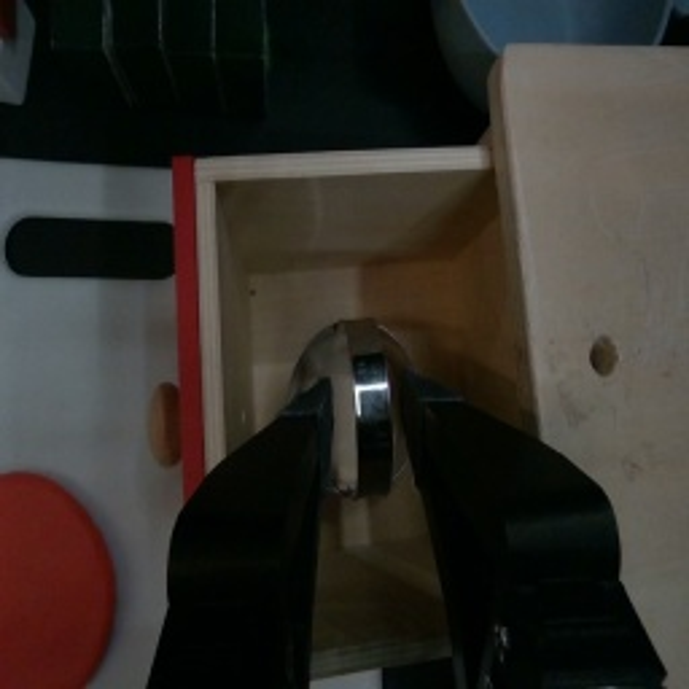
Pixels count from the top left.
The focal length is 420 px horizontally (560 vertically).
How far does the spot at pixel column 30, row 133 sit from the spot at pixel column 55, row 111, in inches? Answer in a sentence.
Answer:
distance from the spot at pixel column 55, row 111 to the spot at pixel column 30, row 133 is roughly 0.5 in
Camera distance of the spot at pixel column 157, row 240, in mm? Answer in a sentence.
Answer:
The camera is separated from the spot at pixel column 157, row 240 by 184 mm.
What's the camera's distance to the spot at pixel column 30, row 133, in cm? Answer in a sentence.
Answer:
The spot at pixel column 30, row 133 is at a depth of 18.1 cm.
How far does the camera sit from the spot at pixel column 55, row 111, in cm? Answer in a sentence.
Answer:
The spot at pixel column 55, row 111 sits 18.3 cm from the camera.
